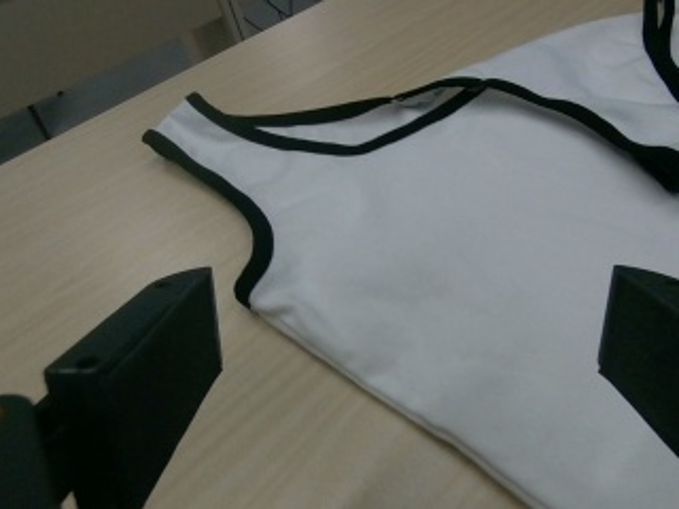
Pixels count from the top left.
Along the depth axis, the spot at pixel (366, 141) lies beyond the armhole near (257, 240) by 48mm.
Along the depth axis, the spot at pixel (166, 155) lies beyond the spot at pixel (202, 461) by 134mm.
Along the camera's viewing axis, the spot at pixel (361, 482) is 150mm out.
The picture puts the spot at pixel (102, 92) at a depth of 2136mm.
From the camera's viewpoint, the farther of the spot at pixel (627, 463) and the spot at pixel (187, 486) is the spot at pixel (187, 486).
Taking depth into account, the armhole near (257, 240) and the spot at pixel (202, 461) are 101mm apart.
